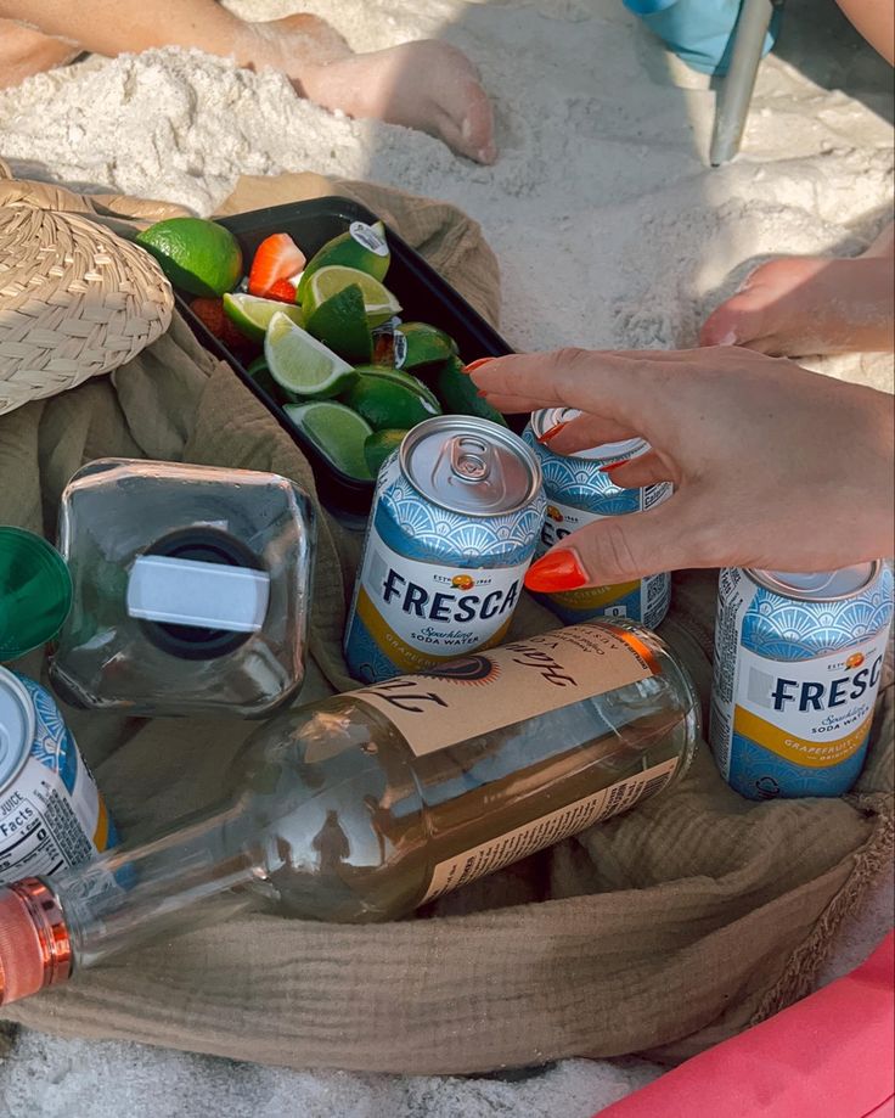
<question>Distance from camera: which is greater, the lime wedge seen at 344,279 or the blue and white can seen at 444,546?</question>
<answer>the lime wedge</answer>
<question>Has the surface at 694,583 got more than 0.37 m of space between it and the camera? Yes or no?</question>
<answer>yes</answer>
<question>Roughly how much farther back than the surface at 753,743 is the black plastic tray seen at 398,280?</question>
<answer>~0.198 m</answer>
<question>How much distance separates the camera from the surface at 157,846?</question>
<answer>~0.702 m</answer>
